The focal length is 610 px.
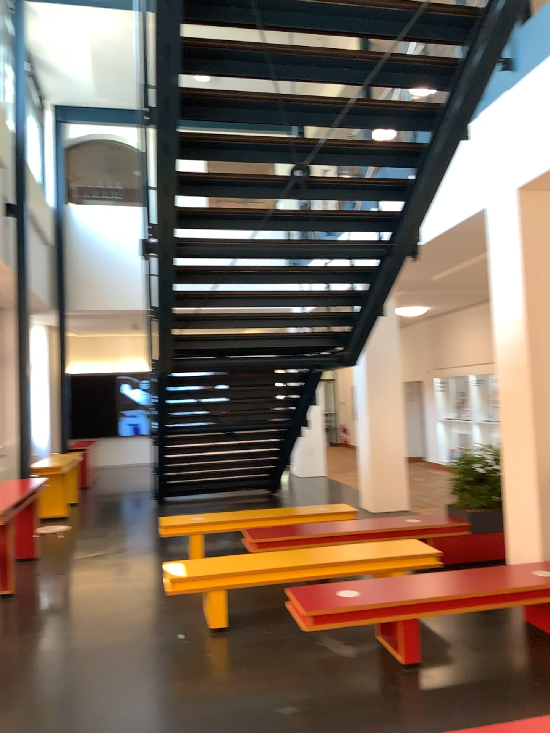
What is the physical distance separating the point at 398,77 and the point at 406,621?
3.65 metres

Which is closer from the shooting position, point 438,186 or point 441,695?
point 441,695

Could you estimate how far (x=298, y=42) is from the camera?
3.93 meters

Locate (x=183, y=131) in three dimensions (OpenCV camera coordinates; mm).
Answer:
(-641, -1607, 4324)

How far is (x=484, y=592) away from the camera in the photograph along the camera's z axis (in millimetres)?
4027

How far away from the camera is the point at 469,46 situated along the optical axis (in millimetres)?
4043

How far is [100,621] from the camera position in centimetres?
480

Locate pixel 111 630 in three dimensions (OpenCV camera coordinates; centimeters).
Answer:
(-123, 206, 464)

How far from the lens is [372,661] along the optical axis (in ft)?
13.2

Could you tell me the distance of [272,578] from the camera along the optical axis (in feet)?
15.6

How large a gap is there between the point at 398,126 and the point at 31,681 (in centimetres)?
456

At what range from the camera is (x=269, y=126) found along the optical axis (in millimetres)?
4383

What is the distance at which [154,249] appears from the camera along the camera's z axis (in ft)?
16.2

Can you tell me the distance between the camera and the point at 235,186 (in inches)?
189

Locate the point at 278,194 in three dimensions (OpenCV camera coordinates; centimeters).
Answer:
(3, -132, 491)

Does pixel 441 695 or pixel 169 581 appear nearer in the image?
pixel 441 695

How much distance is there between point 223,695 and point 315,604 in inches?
30.9

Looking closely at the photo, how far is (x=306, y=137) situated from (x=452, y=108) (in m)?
1.05

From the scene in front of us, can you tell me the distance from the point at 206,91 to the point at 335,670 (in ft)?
12.7

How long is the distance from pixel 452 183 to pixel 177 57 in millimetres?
2310
